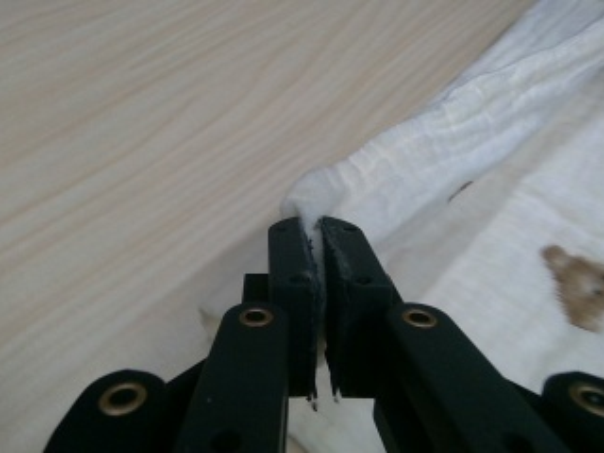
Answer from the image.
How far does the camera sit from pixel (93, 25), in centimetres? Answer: 25.6 cm
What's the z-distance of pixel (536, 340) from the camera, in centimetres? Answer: 16.2 cm
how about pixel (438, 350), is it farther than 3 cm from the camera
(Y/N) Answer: Y
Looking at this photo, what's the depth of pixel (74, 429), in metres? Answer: 0.050 m
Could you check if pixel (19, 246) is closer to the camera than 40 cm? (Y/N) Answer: Y
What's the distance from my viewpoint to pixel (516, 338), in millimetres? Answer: 162 mm
